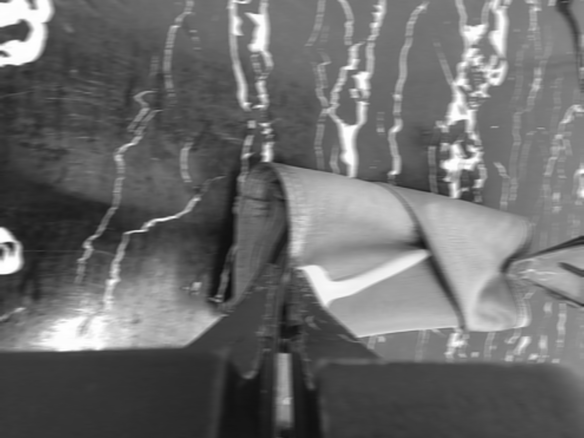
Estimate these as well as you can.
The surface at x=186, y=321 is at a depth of 7.7 inches.
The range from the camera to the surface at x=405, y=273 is 10.1 inches.
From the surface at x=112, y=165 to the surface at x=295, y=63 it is 3.8 inches.
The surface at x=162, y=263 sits 7.3 inches from the camera.
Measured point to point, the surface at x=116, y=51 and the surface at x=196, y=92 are 1.3 inches apart.
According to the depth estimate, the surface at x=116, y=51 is 6.4 inches from the camera.
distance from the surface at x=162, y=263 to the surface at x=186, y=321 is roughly 1.1 inches
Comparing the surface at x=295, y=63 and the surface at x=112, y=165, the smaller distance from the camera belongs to the surface at x=112, y=165.
